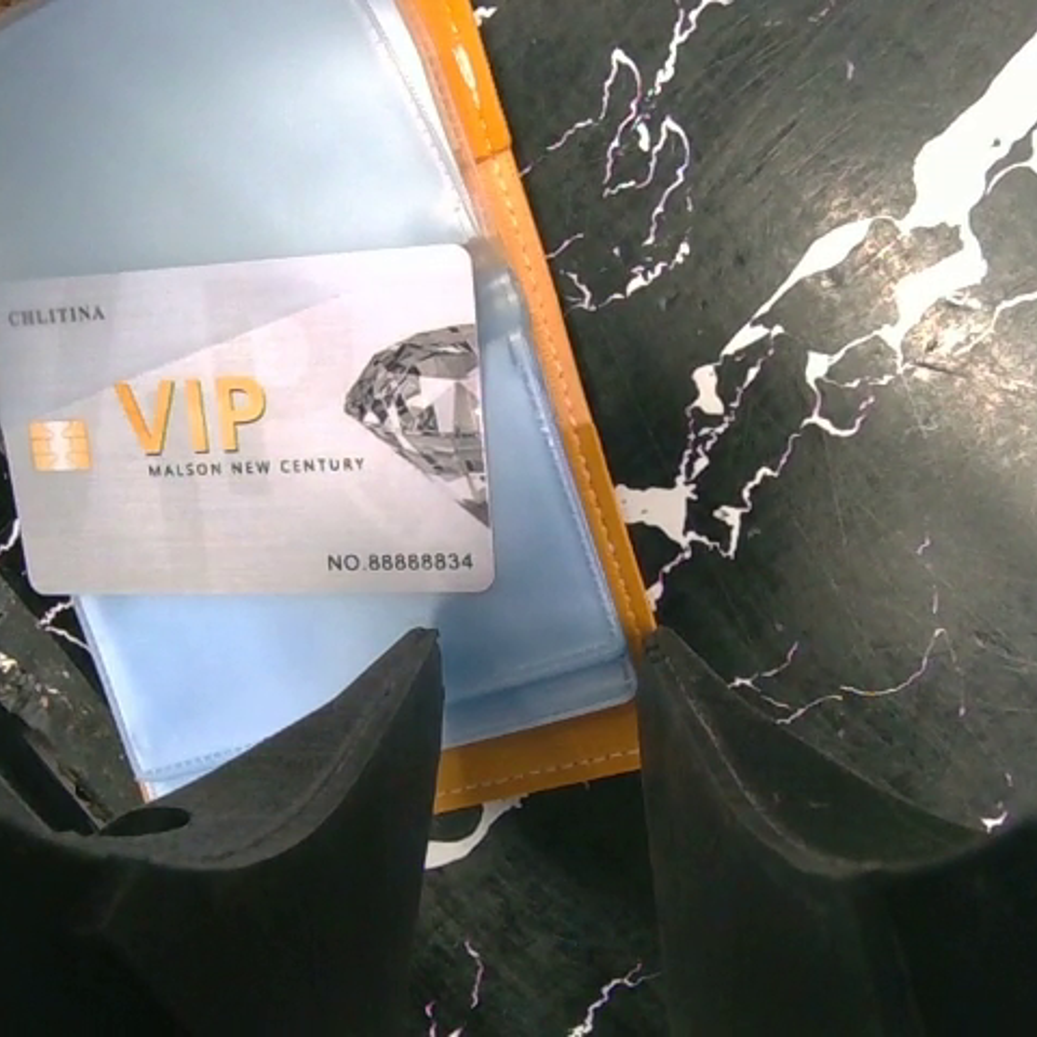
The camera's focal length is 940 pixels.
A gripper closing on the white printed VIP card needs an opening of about 54 millimetres.
